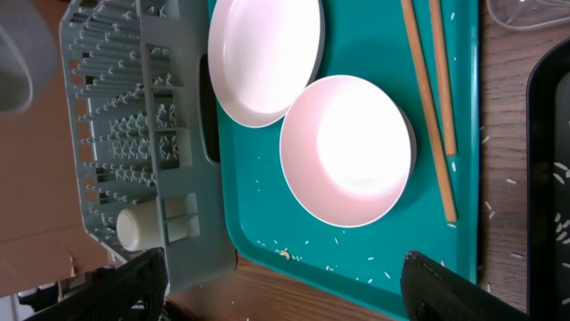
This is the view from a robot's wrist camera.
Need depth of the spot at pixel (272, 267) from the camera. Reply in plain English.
Relative to the camera, the spot at pixel (272, 267) sits at a depth of 34.9 centimetres.
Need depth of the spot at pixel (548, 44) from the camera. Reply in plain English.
Relative to the camera, the spot at pixel (548, 44) sits at a depth of 17.2 centimetres.
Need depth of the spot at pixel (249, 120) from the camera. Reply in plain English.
Relative to the camera, the spot at pixel (249, 120) sits at a depth of 34.4 centimetres.
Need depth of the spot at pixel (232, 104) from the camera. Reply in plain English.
Relative to the camera, the spot at pixel (232, 104) sits at a depth of 36.6 centimetres.
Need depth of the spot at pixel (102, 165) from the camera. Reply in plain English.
Relative to the camera, the spot at pixel (102, 165) sits at a depth of 69.6 centimetres.
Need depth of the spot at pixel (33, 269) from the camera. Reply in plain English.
Relative to the camera, the spot at pixel (33, 269) sits at a depth of 78.7 centimetres.
